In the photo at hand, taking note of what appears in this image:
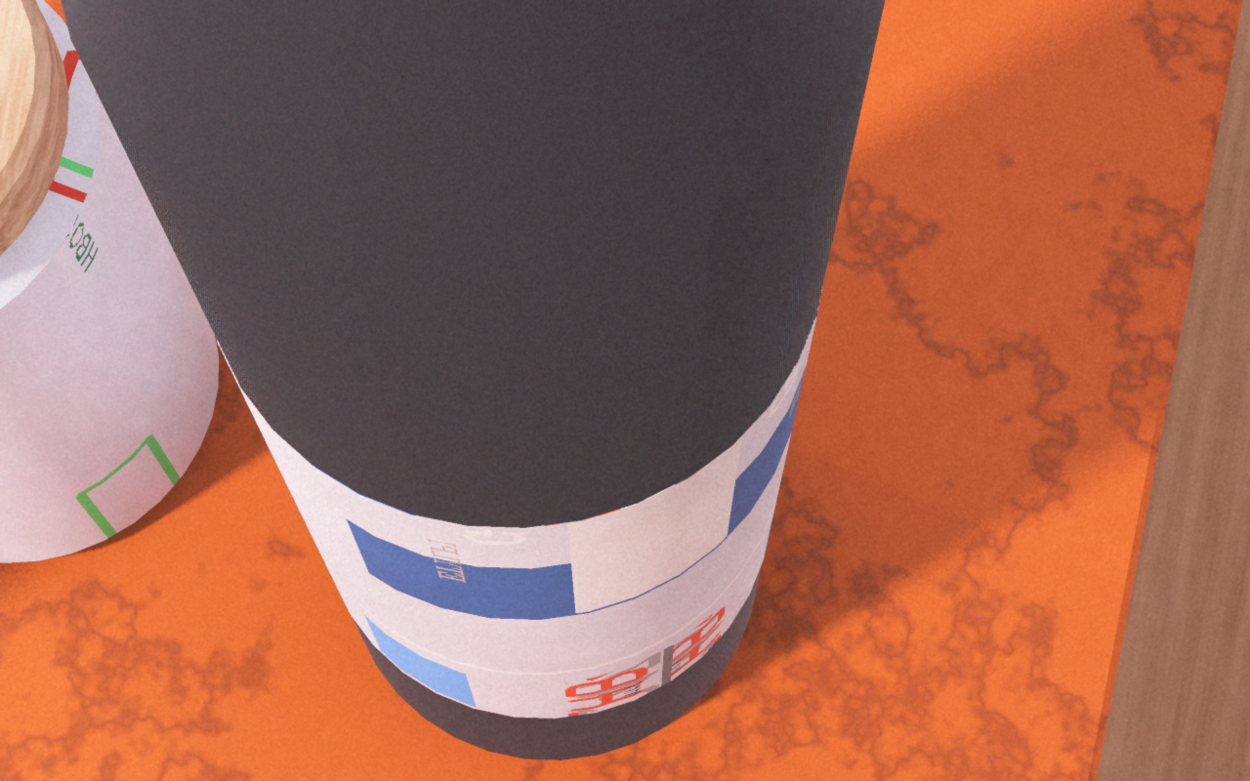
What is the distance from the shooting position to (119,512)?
409 mm

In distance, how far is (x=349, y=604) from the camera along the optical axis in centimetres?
36.0

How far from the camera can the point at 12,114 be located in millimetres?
311

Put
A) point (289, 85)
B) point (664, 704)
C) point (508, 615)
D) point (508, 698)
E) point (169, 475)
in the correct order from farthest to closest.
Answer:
1. point (169, 475)
2. point (664, 704)
3. point (508, 698)
4. point (508, 615)
5. point (289, 85)

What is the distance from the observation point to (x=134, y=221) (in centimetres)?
35.6

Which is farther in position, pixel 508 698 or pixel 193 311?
pixel 193 311

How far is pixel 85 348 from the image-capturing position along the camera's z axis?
0.351m

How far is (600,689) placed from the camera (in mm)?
352

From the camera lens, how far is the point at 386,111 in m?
0.177

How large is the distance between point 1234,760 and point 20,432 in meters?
0.854

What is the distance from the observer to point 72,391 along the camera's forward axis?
0.358 metres

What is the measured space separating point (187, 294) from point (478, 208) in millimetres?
231

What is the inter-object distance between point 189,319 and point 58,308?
67 millimetres

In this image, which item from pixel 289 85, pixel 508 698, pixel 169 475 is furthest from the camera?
pixel 169 475

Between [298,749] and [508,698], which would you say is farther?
[298,749]

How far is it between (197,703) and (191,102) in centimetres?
24.6

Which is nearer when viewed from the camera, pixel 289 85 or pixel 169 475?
pixel 289 85

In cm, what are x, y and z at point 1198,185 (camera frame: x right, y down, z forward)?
(13.3, -4.7, 45.4)

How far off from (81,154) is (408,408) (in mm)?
132

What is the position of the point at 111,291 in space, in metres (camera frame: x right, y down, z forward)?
(-0.092, -0.018, 0.351)

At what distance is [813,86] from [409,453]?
0.074m

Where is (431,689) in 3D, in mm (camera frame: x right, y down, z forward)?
(-36, 56, 369)

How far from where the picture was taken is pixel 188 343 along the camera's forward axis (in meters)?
0.401
